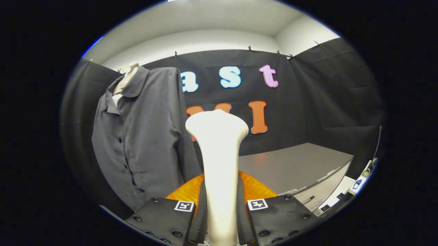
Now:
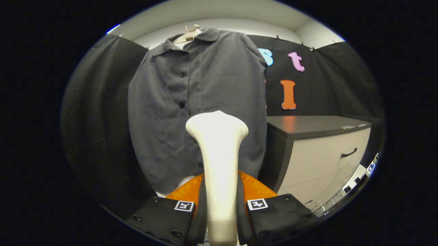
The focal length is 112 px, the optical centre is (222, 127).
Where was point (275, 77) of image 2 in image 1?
[243, 100]
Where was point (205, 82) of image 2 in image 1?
[133, 148]
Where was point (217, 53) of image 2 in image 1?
[139, 113]
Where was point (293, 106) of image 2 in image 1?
[264, 129]
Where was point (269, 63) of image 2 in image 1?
[235, 84]
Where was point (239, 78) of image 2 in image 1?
[156, 145]
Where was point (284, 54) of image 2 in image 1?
[254, 70]
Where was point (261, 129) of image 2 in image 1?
hidden
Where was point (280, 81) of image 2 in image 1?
[249, 103]
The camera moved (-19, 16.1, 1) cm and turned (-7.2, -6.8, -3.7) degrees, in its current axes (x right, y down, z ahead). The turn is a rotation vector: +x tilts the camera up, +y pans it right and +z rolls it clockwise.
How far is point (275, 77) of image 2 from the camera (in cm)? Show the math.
Same point in image 1: (243, 100)
Lens distortion: too large to triangulate
Depth ≈ 86.9 cm
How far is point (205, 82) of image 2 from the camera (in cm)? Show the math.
Same point in image 1: (133, 148)
Lens distortion: too large to triangulate
Depth ≈ 27.6 cm
